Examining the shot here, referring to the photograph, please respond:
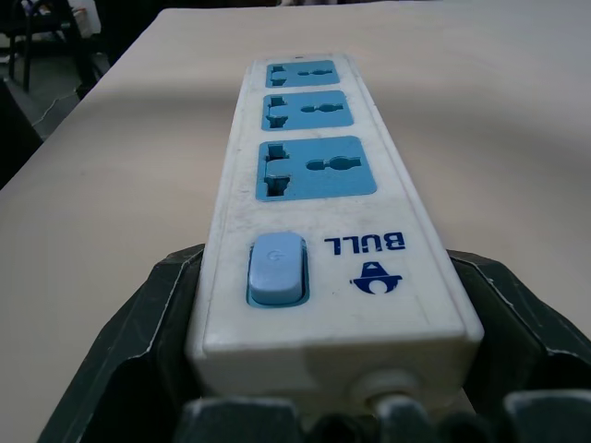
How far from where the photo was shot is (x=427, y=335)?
6.1 cm

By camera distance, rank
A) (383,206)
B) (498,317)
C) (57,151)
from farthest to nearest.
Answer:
(57,151) > (383,206) > (498,317)

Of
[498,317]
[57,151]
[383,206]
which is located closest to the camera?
[498,317]

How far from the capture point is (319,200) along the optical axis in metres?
0.089

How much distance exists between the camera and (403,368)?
6.5 centimetres

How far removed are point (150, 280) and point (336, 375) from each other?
3.9 cm

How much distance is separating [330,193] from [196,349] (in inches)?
1.92

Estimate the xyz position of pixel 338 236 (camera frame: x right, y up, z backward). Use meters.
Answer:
(0.010, -0.003, -0.078)

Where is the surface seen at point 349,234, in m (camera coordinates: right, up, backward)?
(0.013, -0.003, -0.079)

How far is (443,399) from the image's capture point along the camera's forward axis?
0.230 ft

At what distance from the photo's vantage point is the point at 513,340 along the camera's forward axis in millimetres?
59

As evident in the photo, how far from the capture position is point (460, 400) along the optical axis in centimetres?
7.4

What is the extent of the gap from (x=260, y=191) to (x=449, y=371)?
0.190 feet

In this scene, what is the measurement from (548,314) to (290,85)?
0.405ft

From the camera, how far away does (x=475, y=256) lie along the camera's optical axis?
79mm

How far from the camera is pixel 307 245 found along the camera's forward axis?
0.254ft

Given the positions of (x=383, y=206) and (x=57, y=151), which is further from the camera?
(x=57, y=151)

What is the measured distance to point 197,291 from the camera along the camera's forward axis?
0.071 m

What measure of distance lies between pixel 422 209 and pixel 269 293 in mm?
43

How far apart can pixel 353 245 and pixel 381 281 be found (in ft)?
0.034

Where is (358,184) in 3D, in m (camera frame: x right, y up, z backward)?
(0.018, 0.010, -0.094)

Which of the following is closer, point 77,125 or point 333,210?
point 333,210
